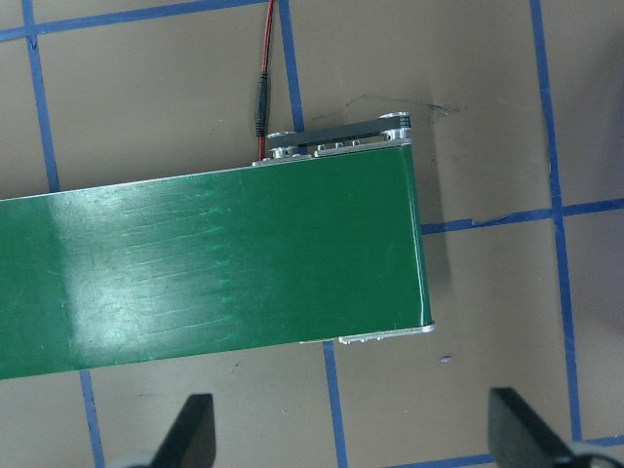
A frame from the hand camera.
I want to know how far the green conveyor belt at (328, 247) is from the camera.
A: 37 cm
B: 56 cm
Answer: A
